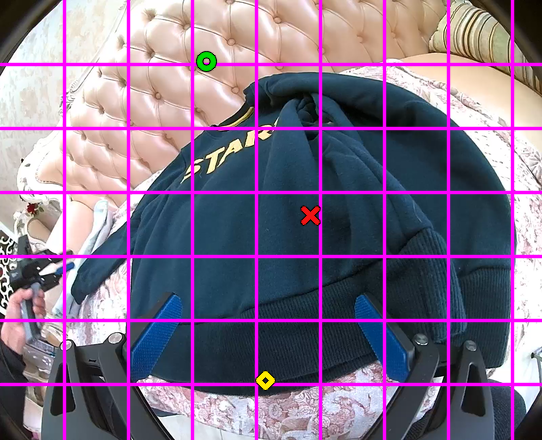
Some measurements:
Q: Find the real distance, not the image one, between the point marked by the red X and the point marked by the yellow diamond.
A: about 4.0 inches
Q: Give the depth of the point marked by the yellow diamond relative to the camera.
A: about 4.1 inches
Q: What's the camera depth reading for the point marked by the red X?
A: about 4.6 inches
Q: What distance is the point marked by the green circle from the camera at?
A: about 15.6 inches
